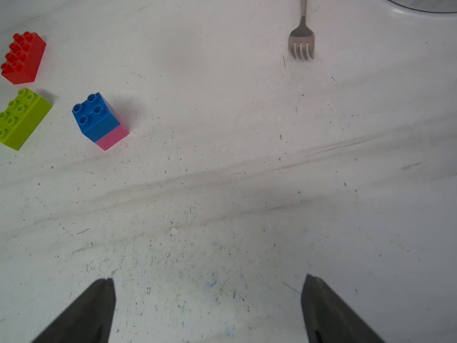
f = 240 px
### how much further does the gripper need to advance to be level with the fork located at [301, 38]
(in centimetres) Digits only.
23.0

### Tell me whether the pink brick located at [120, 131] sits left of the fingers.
Yes.

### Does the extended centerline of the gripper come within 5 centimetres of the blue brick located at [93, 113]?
No.

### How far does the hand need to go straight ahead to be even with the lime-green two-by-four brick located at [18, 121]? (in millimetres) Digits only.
194

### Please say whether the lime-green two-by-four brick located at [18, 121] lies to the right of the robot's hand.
No.

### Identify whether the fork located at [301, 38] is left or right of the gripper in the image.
right

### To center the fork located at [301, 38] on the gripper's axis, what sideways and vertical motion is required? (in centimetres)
10.4 to the right, then 7.9 up

